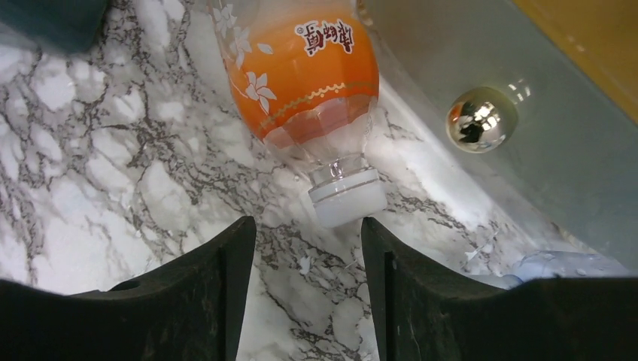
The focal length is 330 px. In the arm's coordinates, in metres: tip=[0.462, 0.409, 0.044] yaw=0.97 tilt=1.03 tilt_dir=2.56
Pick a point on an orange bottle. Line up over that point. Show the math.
Orange bottle: at (296, 47)
Where the gripper would land: (309, 224)
Gap right in the picture ≈ 0.000 m
Gap up in the picture ≈ 0.060 m
Picture right, in the arm's axes = (cos(yaw), sin(yaw)) = (cos(0.97), sin(0.97)) = (0.565, 0.825)
Picture up, in the arm's axes = (-sin(yaw), cos(yaw)) = (-0.825, 0.565)
Move = gap right × picture right + gap up × picture up = 0.000 × (0.565, 0.825) + 0.060 × (-0.825, 0.565) = (-0.049, 0.034) m
Target = tip + move = (0.462, 0.409) + (-0.049, 0.034) = (0.413, 0.443) m
Distance to move = √((-0.049)² + 0.034²) = 0.060 m
Lined up already (within 0.02 m)? 0.060 ≥ 0.02, so no
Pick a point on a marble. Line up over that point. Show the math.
Marble: at (136, 165)
Where the gripper would land: (309, 224)
Gap right in the picture ≈ -0.095 m
Gap up in the picture ≈ 0.033 m
Picture right, in the arm's axes = (cos(yaw), sin(yaw)) = (cos(0.97), sin(0.97)) = (0.565, 0.825)
Picture up, in the arm's axes = (-sin(yaw), cos(yaw)) = (-0.825, 0.565)
Move = gap right × picture right + gap up × picture up = -0.095 × (0.565, 0.825) + 0.033 × (-0.825, 0.565) = (-0.081, -0.060) m
Target = tip + move = (0.462, 0.409) + (-0.081, -0.060) = (0.381, 0.349) m
Distance to move = √((-0.081)² + (-0.060)²) = 0.101 m
Lined up already (within 0.02 m)? 0.101 ≥ 0.02, so no
